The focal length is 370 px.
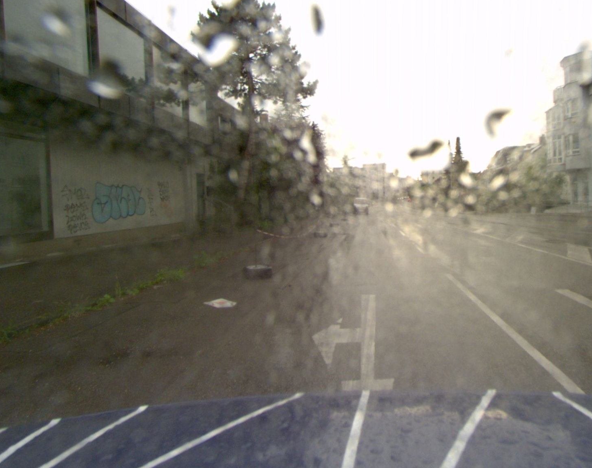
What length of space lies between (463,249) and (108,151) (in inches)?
468

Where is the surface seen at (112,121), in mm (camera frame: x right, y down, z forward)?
(-4897, -3187, 11294)

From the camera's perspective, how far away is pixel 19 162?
12.3 meters

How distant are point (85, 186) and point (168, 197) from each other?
4.38m

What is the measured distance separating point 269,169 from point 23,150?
11.6 metres

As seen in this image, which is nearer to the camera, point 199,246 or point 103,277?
point 103,277

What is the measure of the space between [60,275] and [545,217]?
89.7 ft

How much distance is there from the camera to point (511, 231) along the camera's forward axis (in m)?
15.8

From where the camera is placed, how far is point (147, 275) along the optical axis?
9.02 m

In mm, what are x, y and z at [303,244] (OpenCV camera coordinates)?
(468, 379, 15027)

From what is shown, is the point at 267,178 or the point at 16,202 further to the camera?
the point at 267,178

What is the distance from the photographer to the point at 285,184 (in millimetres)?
23756

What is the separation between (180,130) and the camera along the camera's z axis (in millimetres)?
14682

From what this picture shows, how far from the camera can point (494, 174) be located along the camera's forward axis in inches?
2831

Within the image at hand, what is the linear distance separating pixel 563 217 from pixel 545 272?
2018 centimetres

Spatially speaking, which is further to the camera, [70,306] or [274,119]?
[274,119]

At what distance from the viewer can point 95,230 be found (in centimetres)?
1266

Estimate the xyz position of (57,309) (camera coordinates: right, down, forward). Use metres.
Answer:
(-3.48, 1.10, 6.58)

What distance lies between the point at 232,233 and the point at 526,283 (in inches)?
520

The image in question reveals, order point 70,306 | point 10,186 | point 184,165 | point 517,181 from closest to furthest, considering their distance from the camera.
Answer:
point 70,306
point 10,186
point 184,165
point 517,181

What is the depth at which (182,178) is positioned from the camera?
1781 centimetres

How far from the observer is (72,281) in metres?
8.50

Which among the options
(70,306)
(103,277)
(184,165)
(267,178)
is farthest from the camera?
(267,178)
